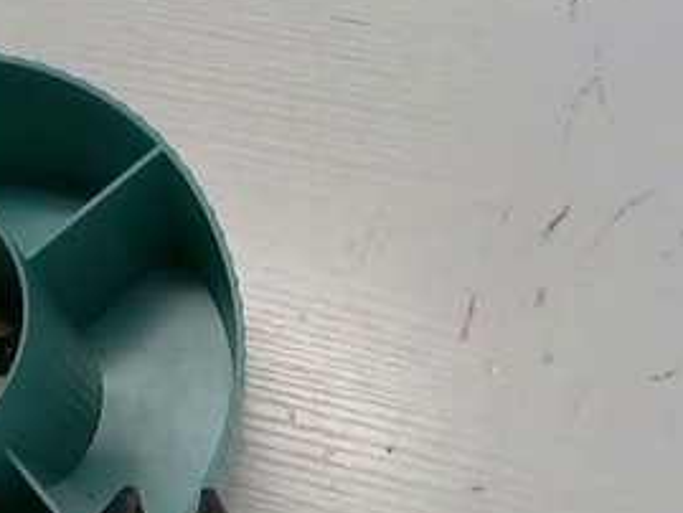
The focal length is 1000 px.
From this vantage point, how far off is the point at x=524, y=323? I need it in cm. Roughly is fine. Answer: Roughly 33 cm.
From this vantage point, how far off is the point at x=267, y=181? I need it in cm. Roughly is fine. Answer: Roughly 34 cm.
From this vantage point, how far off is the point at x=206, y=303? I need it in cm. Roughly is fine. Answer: Roughly 29 cm.
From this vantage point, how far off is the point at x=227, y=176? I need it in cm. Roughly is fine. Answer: Roughly 34 cm.
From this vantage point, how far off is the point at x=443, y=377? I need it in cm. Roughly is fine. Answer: Roughly 32 cm.
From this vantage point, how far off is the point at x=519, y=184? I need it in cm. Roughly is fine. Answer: Roughly 35 cm.
